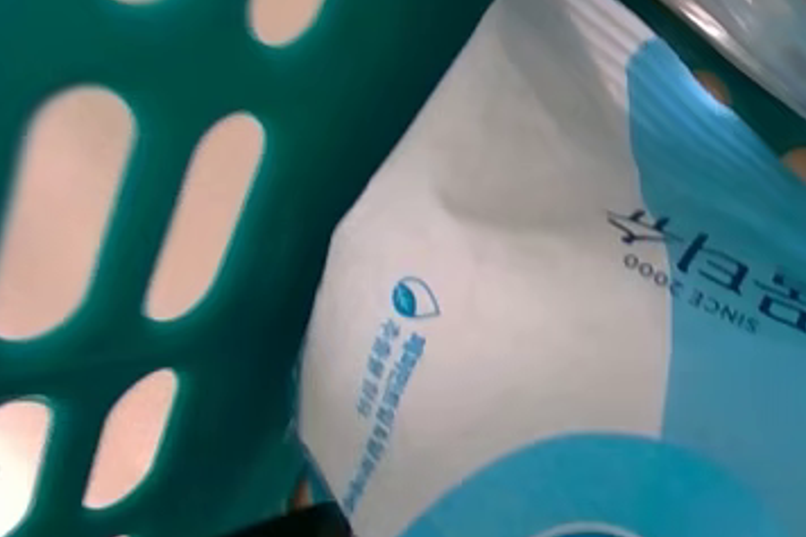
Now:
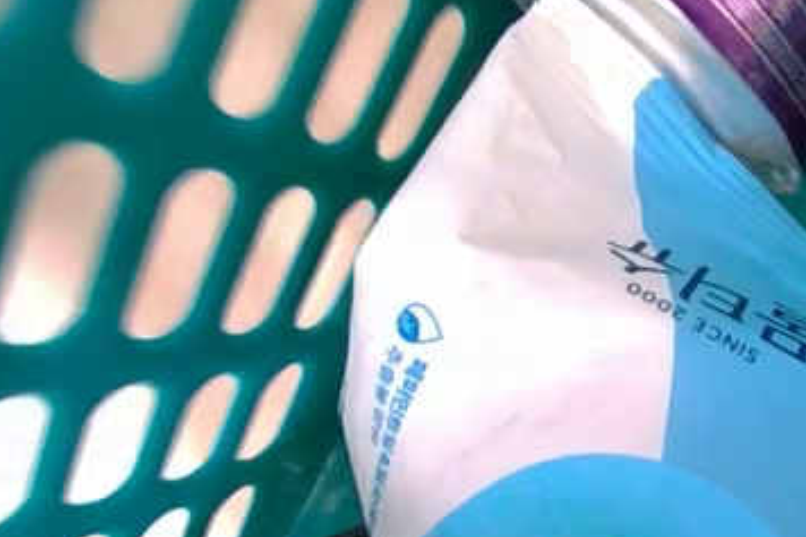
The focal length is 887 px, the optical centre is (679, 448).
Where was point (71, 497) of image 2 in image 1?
out of view
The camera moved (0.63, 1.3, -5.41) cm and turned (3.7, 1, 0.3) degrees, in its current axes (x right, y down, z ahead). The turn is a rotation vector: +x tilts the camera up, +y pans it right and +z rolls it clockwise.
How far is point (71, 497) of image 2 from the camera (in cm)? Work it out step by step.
Same point in image 1: out of view, so can't triangulate
Depth ≈ 12.9 cm
